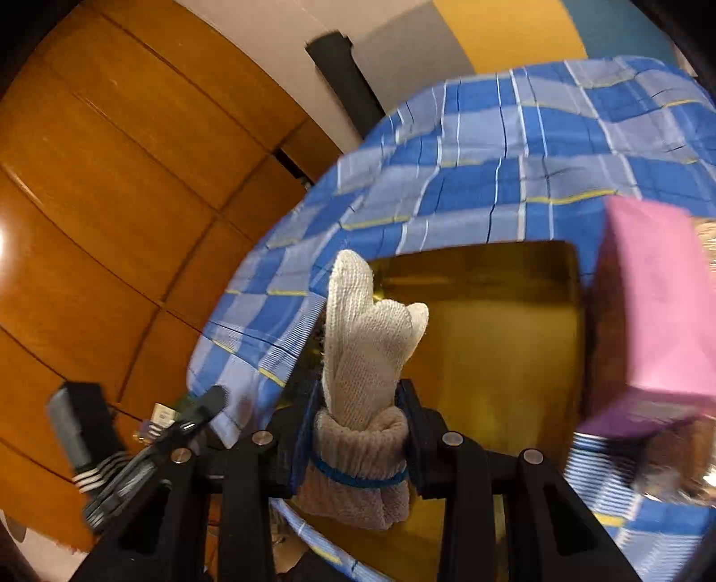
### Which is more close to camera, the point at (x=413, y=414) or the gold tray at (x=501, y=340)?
point at (x=413, y=414)

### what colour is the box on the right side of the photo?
the box on the right is pink.

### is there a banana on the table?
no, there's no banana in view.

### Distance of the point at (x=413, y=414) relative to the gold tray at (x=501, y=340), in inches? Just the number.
6.8

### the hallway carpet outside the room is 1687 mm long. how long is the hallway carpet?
1687 mm

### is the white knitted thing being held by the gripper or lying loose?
held in the gripper

